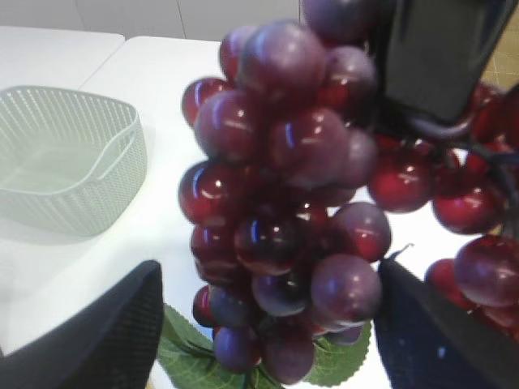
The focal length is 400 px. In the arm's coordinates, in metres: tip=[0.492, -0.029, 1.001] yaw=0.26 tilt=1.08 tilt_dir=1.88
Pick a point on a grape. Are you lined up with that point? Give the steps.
Grape: pixel (237, 344)
Going straight down, the gripper lands at: (267, 286)
Error right in the picture: about -0.011 m
Error up in the picture: about -0.013 m
Picture right, in the arm's axes = (cos(yaw), sin(yaw)) = (cos(0.26), sin(0.26)) = (0.966, 0.257)
Picture up, in the arm's axes = (-sin(yaw), cos(yaw)) = (-0.257, 0.966)
Move = error right * picture right + error up * picture up = -0.011 * (0.966, 0.257) + (-0.013) * (-0.257, 0.966) = (-0.007, -0.015) m
Target = tip + move = (0.492, -0.029) + (-0.007, -0.015) = (0.485, -0.044) m
Length of the move = sqrt((-0.007)^2 + (-0.015)^2) = 0.017 m
Lined up (within 0.02 m)? 0.017 < 0.02, so yes
